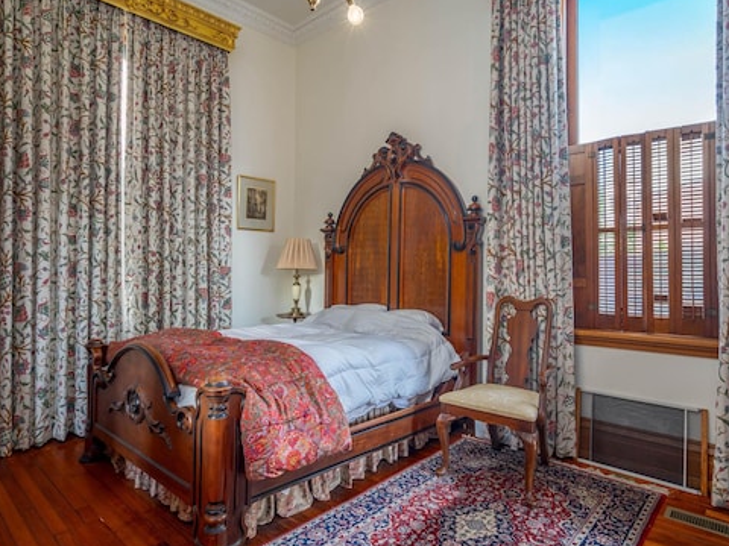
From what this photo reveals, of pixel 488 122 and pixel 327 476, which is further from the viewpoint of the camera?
pixel 488 122

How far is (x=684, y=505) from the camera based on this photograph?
7.85 ft

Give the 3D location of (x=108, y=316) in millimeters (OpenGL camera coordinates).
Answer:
(-1925, -322, -3574)

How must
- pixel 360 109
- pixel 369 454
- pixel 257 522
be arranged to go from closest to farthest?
pixel 257 522 → pixel 369 454 → pixel 360 109

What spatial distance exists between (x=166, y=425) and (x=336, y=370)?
851 millimetres

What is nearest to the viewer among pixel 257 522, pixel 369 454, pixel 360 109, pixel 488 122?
pixel 257 522

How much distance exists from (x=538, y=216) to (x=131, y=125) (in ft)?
10.3

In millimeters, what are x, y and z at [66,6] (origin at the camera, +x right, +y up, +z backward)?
(-2139, 1916, -3343)

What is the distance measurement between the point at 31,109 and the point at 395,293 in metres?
2.90

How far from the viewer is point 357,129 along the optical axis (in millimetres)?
4384

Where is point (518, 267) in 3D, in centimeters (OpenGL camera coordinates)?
(105, 4, -312)

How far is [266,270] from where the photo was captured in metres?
4.80

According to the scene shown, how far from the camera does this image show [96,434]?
2.92m

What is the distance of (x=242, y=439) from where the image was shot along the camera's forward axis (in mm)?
2000

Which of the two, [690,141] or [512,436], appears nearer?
[690,141]

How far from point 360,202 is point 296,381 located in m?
2.30

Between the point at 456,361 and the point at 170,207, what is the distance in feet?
8.63

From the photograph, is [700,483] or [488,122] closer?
[700,483]

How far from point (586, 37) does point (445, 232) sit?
65.9 inches

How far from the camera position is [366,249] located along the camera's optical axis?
418 cm

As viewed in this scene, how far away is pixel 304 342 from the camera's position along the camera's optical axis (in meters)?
2.85

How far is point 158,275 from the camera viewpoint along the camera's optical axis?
12.7ft

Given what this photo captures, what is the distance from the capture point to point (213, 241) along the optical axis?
13.8ft
